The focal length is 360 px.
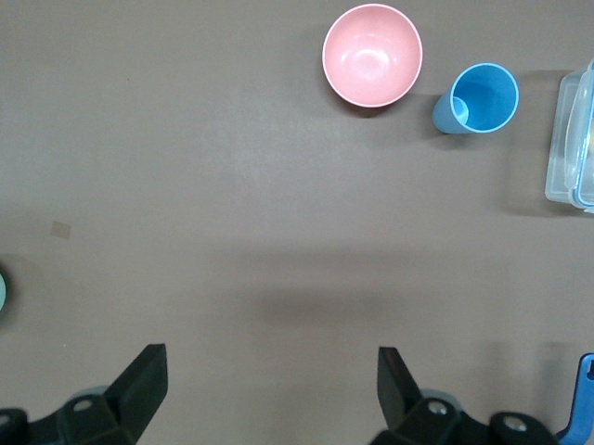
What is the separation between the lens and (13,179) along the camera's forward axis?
56.5 centimetres

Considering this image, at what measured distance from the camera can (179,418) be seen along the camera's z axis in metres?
0.600

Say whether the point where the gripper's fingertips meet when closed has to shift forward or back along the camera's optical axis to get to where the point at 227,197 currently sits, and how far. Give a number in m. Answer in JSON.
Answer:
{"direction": "forward", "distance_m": 0.397}

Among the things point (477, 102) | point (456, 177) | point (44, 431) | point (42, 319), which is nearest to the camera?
point (44, 431)

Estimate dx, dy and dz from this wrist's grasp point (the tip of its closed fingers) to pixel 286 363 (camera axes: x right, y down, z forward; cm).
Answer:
(-1.1, 16.9, 42.2)

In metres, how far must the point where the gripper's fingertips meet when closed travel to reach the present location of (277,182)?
0.413

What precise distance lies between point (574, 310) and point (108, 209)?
0.759 m

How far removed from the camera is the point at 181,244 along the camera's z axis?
0.569 meters

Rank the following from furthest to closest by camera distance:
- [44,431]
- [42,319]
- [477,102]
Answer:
[42,319], [477,102], [44,431]

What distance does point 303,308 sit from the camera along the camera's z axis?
1.888 feet

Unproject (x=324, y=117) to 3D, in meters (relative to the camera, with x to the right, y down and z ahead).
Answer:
(0.038, -0.162, 0.545)

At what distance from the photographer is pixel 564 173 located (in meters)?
0.498

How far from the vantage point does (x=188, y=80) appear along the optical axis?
1.784 feet

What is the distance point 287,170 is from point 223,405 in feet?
1.325

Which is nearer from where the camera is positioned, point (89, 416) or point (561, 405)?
point (89, 416)

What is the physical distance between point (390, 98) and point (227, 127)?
9.57 inches

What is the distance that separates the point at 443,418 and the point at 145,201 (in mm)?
551

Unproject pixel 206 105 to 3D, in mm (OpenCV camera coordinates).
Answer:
(-142, -182, 547)

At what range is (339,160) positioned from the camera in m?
0.551

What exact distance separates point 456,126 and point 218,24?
0.375 m

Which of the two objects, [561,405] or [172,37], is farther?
[561,405]

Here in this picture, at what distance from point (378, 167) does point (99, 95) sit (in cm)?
44.3

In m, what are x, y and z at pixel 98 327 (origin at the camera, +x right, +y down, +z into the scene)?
(-0.330, 0.171, 0.587)

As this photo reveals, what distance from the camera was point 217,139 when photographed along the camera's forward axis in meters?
0.552

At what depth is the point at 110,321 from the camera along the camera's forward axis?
585 mm

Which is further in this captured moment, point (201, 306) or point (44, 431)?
point (201, 306)

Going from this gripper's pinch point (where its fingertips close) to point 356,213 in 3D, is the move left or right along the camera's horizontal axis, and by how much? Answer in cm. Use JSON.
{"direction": "right", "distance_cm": 10.0}
